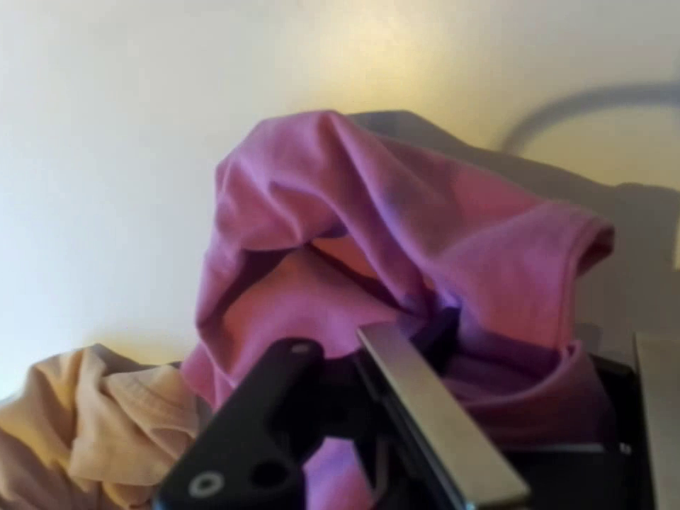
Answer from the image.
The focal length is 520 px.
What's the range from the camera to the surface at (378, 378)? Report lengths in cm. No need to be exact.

11

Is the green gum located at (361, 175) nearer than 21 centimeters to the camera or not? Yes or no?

no green gum visible

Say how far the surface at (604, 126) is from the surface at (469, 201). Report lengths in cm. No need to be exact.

5

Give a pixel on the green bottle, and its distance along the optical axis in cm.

not visible

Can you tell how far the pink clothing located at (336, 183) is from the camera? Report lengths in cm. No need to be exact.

15

